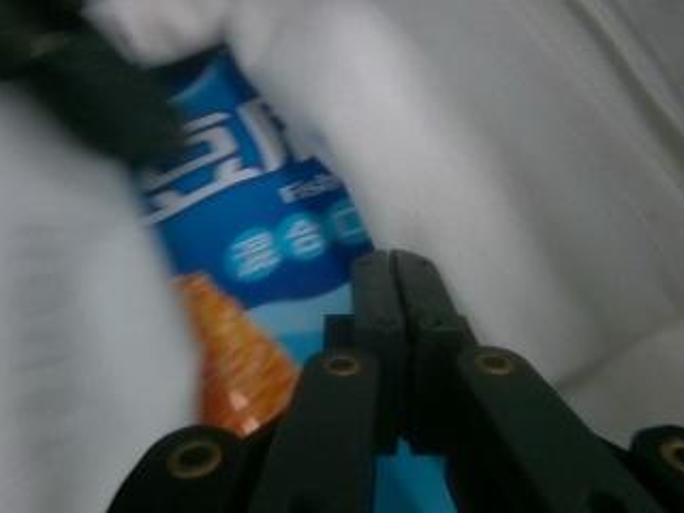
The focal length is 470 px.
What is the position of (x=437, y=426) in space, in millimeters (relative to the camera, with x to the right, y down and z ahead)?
(16, 28, 76)

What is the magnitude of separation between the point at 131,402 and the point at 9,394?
2.4cm

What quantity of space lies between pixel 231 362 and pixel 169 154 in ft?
0.23

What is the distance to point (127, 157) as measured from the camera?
141 millimetres

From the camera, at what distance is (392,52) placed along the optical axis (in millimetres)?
143

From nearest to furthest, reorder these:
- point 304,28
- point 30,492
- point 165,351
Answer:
1. point 30,492
2. point 165,351
3. point 304,28

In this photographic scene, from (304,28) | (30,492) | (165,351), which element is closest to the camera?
(30,492)

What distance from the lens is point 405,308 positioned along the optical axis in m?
0.08

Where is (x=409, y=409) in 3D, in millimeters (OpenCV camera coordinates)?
(11, 26, 77)

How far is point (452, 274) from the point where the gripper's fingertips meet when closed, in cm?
1.7

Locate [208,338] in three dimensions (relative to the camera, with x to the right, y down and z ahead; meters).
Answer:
(-0.034, 0.021, 0.119)

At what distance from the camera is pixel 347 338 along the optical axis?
0.08 metres

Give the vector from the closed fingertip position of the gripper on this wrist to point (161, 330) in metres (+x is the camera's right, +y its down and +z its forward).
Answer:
(-0.054, 0.012, 0.002)

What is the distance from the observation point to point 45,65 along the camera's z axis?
12.3cm

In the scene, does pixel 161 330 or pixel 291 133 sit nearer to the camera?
pixel 161 330

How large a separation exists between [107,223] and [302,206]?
54mm

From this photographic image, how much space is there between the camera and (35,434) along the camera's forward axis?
9.5cm

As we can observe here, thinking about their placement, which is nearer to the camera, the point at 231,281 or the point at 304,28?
the point at 231,281

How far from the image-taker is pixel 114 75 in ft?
0.43

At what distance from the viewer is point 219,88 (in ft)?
0.54

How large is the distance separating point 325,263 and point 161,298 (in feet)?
0.14

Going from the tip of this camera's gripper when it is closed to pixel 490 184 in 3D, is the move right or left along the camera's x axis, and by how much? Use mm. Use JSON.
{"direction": "right", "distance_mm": 29}

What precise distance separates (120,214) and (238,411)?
2.61 inches

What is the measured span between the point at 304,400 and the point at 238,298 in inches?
2.65

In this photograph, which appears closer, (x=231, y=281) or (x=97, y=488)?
(x=97, y=488)

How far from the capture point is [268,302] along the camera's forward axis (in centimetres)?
12.3

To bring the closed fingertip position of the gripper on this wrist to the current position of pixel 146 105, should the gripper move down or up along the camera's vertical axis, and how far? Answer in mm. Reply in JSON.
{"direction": "up", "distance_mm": 51}
